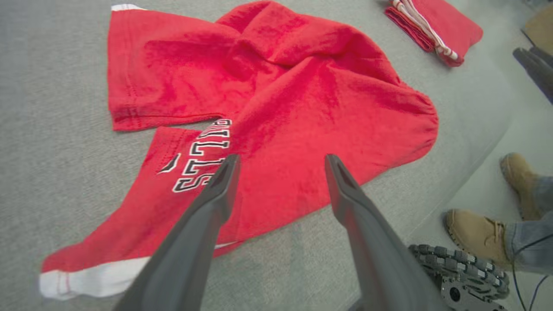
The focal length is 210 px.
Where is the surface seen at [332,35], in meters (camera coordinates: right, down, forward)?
(0.053, -0.107, 0.196)

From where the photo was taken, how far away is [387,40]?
12.38 inches

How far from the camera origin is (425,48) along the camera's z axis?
33.0cm

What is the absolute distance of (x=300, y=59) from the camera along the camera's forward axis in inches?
7.83

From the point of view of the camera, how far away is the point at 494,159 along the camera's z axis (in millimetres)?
765

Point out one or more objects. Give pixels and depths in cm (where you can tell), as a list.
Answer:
- treaded wheel [462, 276]: 37.8 cm
- white lettering [202, 162]

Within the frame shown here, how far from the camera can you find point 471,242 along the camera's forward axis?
0.57m

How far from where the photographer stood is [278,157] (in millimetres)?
177

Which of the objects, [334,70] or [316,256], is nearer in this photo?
[316,256]

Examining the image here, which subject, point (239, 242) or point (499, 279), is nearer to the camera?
point (239, 242)

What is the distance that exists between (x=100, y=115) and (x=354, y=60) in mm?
235

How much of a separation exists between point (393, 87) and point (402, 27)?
0.23 meters

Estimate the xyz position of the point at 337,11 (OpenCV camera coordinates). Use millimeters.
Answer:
(93, -209, 316)

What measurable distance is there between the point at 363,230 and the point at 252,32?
0.19 meters

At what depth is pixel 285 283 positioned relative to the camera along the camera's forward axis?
6.42 inches

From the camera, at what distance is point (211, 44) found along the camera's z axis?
0.19 meters

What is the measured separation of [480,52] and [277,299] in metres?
0.57

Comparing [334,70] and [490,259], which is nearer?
[334,70]
